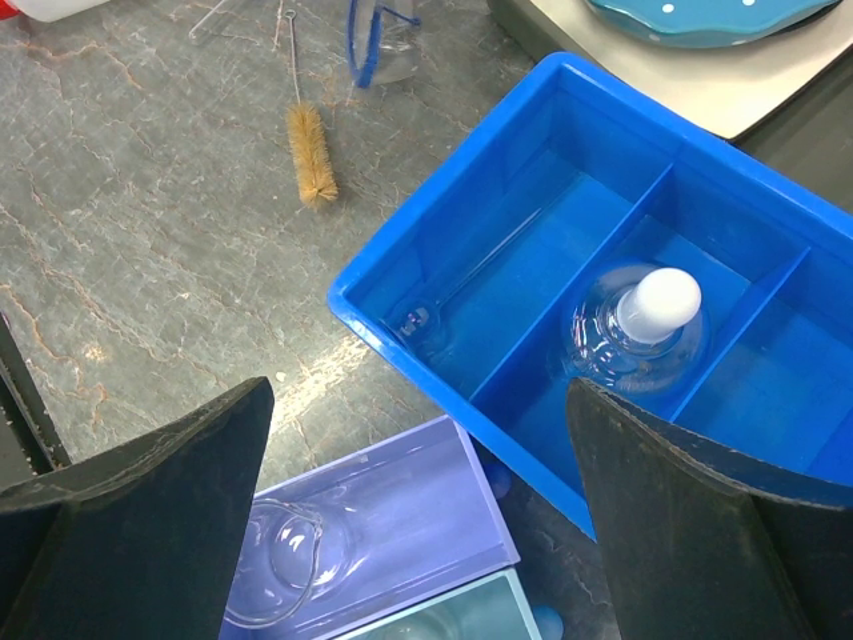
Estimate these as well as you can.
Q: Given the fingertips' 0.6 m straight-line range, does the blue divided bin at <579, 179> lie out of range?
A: Nope
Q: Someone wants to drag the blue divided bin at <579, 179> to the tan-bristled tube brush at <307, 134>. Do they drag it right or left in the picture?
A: Left
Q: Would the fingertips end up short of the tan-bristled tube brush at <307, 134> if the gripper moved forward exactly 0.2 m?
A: Yep
